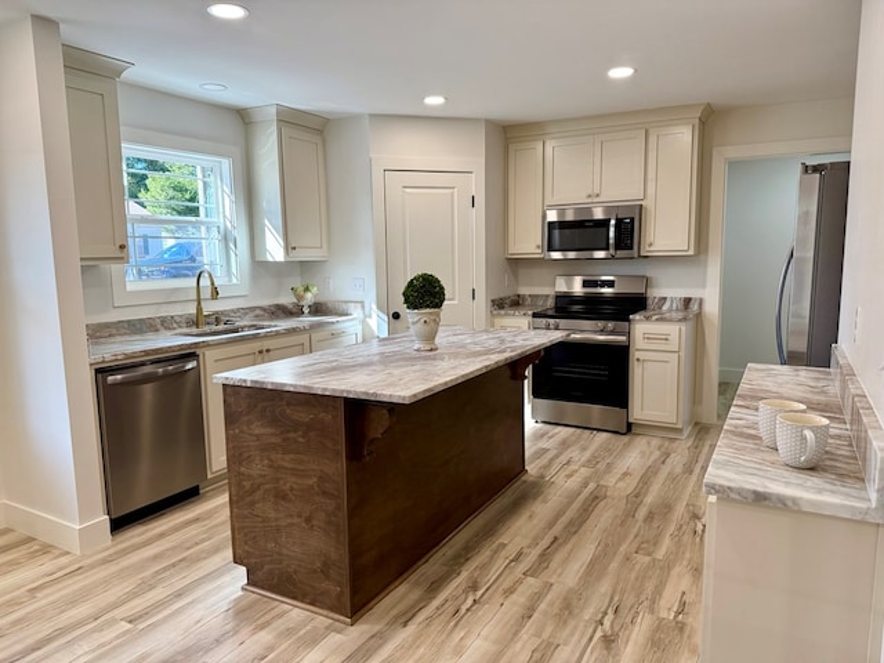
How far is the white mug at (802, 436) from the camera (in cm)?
132.2
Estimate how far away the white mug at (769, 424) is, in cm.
149.5
